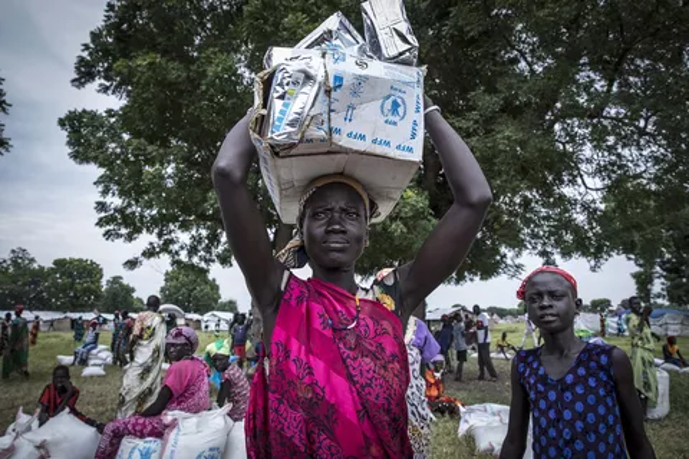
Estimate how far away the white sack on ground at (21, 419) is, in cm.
417.8
